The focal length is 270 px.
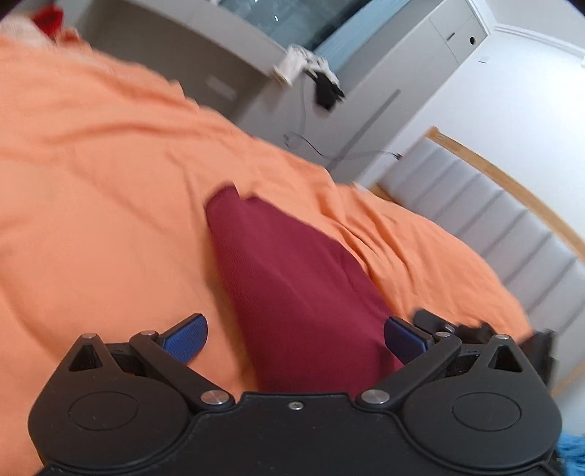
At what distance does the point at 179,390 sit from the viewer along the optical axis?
61 millimetres

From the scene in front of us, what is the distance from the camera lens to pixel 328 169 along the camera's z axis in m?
1.959

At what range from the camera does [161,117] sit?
12.63 inches

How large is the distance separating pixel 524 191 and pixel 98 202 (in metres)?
1.445

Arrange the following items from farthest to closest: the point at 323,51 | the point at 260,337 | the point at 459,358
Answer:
the point at 323,51 > the point at 260,337 > the point at 459,358

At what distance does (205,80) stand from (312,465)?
2.294m

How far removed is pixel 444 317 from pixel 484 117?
1.658m

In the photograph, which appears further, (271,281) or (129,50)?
(129,50)

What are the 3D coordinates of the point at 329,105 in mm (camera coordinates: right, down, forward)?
(207, -968, 1617)

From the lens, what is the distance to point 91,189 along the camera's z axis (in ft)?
0.546

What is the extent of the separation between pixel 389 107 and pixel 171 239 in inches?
81.02

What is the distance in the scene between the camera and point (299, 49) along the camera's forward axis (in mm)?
1446

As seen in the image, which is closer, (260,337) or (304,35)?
(260,337)

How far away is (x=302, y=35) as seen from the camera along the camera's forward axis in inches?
75.74

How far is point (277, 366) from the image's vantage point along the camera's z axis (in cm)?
14.3

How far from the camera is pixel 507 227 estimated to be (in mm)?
922

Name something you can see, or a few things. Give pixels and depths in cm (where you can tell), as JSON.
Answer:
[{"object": "orange bedspread", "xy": [102, 190], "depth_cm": 17.5}, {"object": "dark red knitted garment", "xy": [293, 286]}]

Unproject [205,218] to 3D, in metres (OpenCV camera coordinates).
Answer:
(-0.084, -0.031, 0.239)
